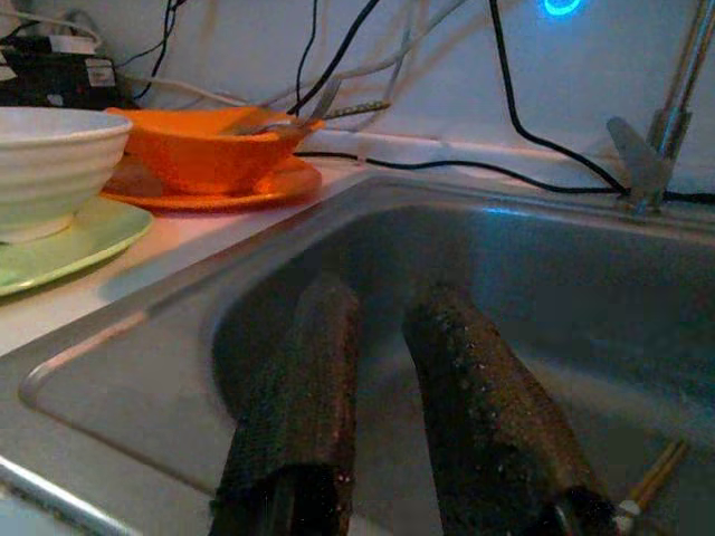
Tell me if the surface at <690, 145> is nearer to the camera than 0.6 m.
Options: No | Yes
Yes
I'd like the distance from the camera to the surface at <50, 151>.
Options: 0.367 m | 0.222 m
0.222 m
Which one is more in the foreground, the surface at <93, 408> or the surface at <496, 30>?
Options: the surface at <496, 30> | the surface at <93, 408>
the surface at <93, 408>
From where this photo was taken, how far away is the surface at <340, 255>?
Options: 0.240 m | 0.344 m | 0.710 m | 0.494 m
0.344 m
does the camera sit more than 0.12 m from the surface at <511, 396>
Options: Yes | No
No
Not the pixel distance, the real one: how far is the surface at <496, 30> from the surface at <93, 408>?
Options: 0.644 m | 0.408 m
0.408 m
